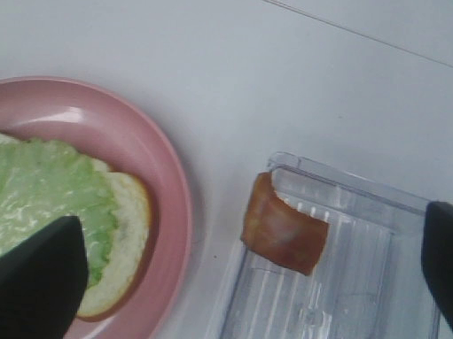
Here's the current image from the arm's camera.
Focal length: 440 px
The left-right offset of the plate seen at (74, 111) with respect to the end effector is 4.9 inches left.
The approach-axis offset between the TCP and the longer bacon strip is 6.8 inches.
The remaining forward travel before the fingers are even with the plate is 8.2 inches.
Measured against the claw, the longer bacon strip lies right.
